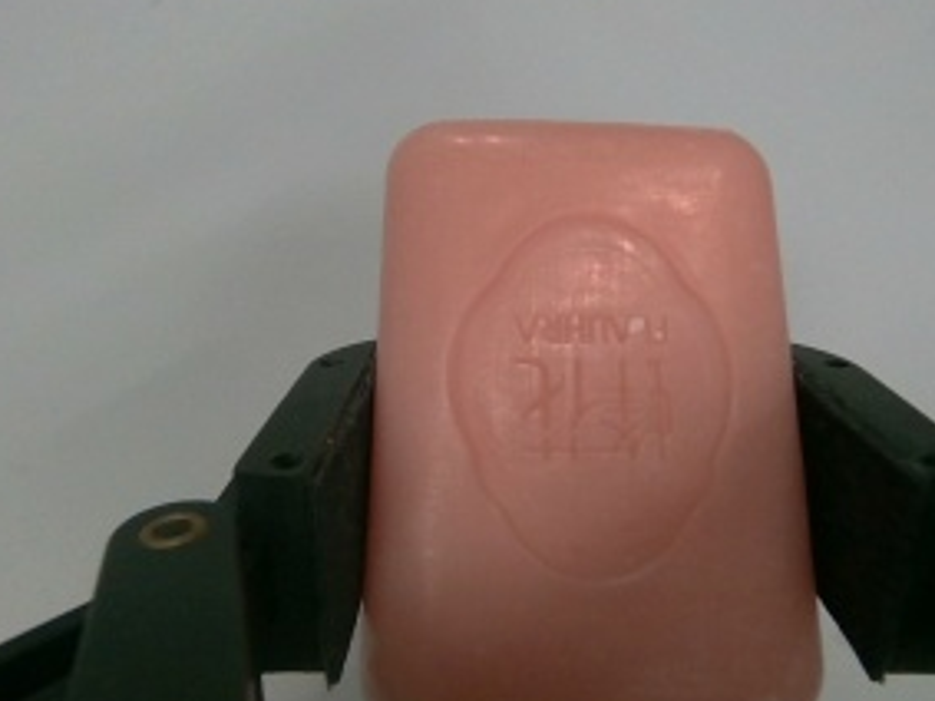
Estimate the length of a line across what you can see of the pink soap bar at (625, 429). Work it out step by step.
Actual size ≈ 4.4 cm
Edge pixels: (378, 429), (794, 429)
Size in the image = 794 - 378 = 416 px
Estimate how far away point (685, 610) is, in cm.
7.0
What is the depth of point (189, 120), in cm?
16.6
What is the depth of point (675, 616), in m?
0.069
